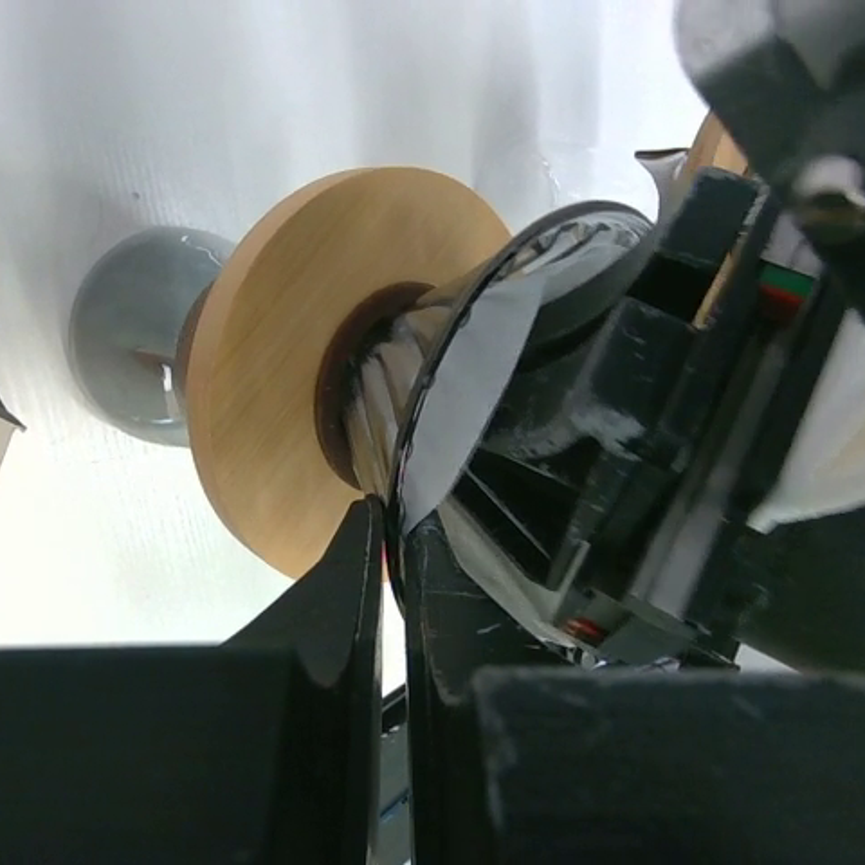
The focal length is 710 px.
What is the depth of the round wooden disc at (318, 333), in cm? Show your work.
Real size ≈ 10.1 cm
Endpoints: (217, 509), (414, 169)
Size in the image = √((414 - 217)² + (509 - 169)²) = 393 px
Distance = focal length · real size / size in the image = 710 · 10.1 / 393 = 18.2 cm
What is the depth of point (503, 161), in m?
0.414
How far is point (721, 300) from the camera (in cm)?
9.8
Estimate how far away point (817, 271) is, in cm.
9.8
